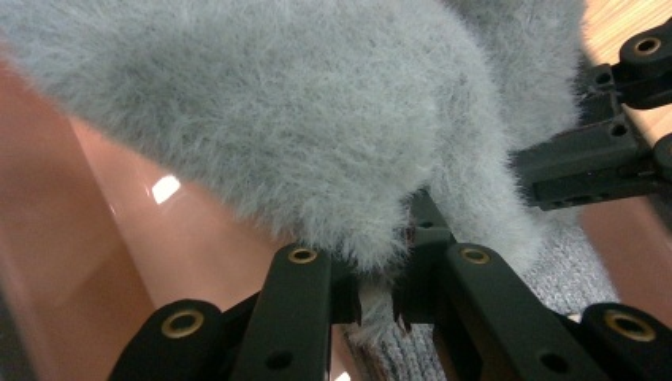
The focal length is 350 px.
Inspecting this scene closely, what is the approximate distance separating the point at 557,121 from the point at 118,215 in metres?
0.176

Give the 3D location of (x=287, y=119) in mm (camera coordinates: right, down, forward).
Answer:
(-10, -15, 73)

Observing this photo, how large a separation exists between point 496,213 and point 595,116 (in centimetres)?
3.6

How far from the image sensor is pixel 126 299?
139 millimetres

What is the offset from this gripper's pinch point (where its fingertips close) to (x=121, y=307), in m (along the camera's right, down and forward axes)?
(-0.094, 0.038, 0.021)

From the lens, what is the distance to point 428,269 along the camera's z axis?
2.82 inches

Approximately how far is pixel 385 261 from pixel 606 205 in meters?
0.117

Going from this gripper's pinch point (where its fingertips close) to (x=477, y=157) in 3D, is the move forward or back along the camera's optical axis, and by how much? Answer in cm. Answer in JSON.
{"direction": "back", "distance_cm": 1.8}

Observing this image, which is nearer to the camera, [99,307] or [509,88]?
[509,88]

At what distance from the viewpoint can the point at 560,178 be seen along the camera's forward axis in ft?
0.302

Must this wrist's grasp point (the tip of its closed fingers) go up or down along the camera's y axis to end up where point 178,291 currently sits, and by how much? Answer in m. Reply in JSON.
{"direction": "down", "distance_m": 0.038}

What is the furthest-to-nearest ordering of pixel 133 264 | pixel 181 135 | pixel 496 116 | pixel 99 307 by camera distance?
pixel 133 264 → pixel 99 307 → pixel 496 116 → pixel 181 135

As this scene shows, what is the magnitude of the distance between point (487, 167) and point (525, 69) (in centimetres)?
3.3

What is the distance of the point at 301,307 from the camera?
56 mm

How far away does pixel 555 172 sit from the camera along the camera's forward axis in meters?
0.091

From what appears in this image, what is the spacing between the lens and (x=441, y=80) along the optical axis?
0.329 feet

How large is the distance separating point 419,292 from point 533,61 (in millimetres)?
78

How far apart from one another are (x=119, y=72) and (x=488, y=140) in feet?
0.289

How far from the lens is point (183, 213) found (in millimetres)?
163

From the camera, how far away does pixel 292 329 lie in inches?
2.01

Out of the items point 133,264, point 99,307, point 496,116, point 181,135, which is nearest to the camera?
point 181,135

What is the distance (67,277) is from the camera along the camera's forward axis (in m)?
0.121

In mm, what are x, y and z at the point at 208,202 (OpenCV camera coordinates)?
(-61, 6, 165)

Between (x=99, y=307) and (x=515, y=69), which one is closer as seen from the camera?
(x=515, y=69)

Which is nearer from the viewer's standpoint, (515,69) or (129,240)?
(515,69)

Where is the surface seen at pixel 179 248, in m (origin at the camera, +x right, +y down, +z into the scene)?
(-0.073, 0.027, 0.160)

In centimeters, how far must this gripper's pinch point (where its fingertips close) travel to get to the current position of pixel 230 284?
8.2
